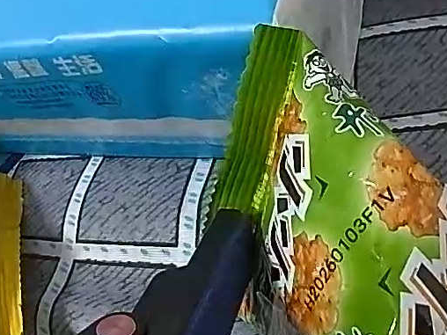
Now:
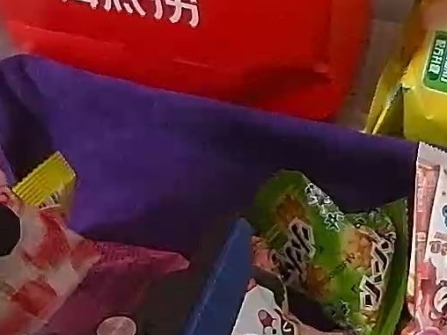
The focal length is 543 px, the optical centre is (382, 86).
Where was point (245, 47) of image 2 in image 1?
out of view
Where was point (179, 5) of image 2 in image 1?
out of view
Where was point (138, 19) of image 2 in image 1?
out of view
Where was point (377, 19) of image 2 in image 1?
out of view
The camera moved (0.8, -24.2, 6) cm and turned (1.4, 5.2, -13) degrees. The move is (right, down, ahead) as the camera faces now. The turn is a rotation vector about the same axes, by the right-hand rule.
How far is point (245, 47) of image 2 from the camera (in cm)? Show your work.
Same point in image 1: out of view, so can't triangulate
Depth ~ 25.2 cm
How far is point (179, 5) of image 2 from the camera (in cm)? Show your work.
Same point in image 1: out of view, so can't triangulate
Depth ~ 24.2 cm
